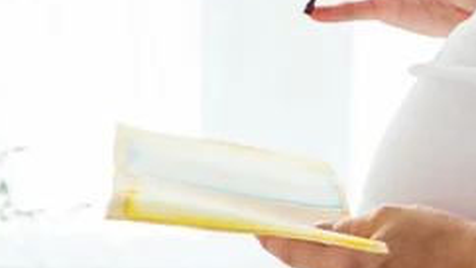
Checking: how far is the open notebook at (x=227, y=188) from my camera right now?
About 1.52 meters.

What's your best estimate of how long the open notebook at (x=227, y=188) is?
About 0.23 meters.

